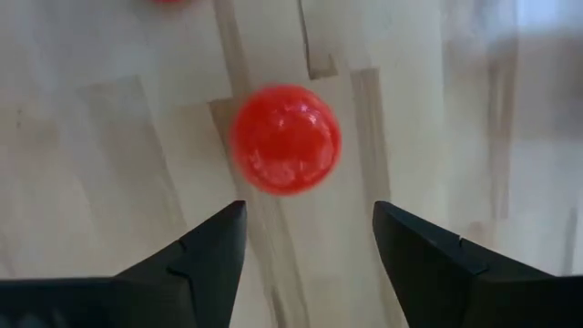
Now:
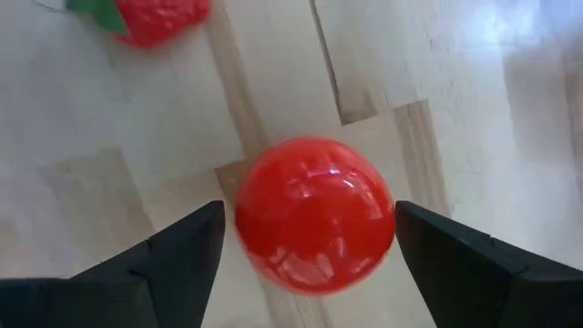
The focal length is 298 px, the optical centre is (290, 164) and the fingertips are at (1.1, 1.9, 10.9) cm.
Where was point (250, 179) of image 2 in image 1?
[239, 113]
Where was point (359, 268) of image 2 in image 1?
[310, 177]
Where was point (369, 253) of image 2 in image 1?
[316, 168]
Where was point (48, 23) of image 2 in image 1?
out of view
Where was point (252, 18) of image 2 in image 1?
out of view
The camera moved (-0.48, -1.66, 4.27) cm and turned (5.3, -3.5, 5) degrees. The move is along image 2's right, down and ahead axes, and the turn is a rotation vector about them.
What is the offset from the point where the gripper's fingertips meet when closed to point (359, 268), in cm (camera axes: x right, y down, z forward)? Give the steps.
Same point in image 1: (310, 177)
Lens distortion: small
With the camera's turn undone = (310, 177) rotated by (-5.3, 3.5, -5) degrees = (331, 202)
Shift in y = 202 - 268 = -66 px
Pixels from centre = 202 - 164 = 38 px
Depth = (focal length * move down - pixels from centre * move ahead) / shift = (298 * (-1.66) - 38 * 4.27) / (-66) = (-494.68 - 162.26) / (-66) = -656.94 / (-66) = 10.0 cm
Right of the camera = (x - centre x) * depth / focal length = (359 - 290) * 10.0 / 298 = 2.3 cm
Down from the camera = (y - centre y) * depth / focal length = (268 - 164) * 10.0 / 298 = 3.5 cm
Offset = (right, down, depth) - fingertips = (2.3, 3.5, 10.0) - (1.1, 1.9, 10.9) = (1.2, 1.6, -0.9) cm
Between the fingers? maybe
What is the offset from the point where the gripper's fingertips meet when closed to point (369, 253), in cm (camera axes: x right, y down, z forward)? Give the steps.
Same point in image 1: (316, 168)
Lens distortion: small
With the camera's turn undone = (316, 168) rotated by (-5.3, 3.5, -5) degrees = (336, 193)
Shift in y = 193 - 253 = -60 px
Pixels from centre = 193 - 164 = 29 px
Depth = (focal length * move down - pixels from centre * move ahead) / shift = (298 * (-1.66) - 29 * 4.27) / (-60) = (-494.68 - 123.83) / (-60) = -618.51 / (-60) = 10.3 cm
Right of the camera = (x - centre x) * depth / focal length = (369 - 290) * 10.3 / 298 = 2.7 cm
Down from the camera = (y - centre y) * depth / focal length = (253 - 164) * 10.3 / 298 = 3.1 cm
Offset = (right, down, depth) - fingertips = (2.7, 3.1, 10.3) - (1.1, 1.9, 10.9) = (1.6, 1.2, -0.6) cm
Between the fingers? yes
